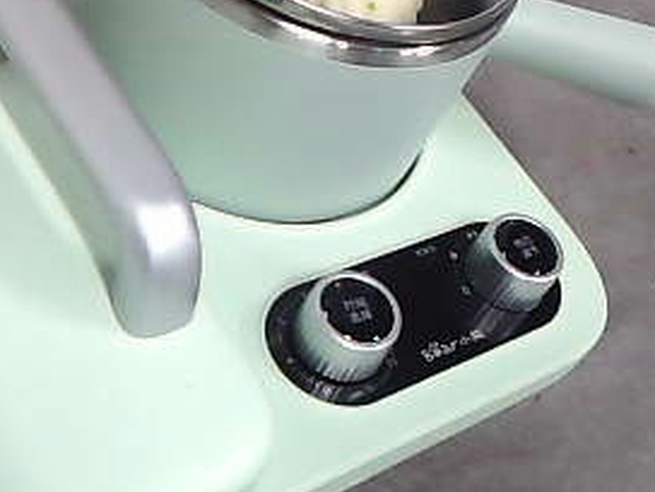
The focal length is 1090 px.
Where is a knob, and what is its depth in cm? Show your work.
Pixel: (345, 319)
Opposite edges: (319, 376), (372, 279)
Span in pixels = sqrt((372 - 319)^2 + (376 - 279)^2) = 111 px
Real span: about 3.8 cm
Distance = focal length * real span / span in pixels = 1090 * 3.8 / 111 = 37.3 cm
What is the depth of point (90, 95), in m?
0.30
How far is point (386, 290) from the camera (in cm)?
36.9
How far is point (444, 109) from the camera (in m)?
0.39
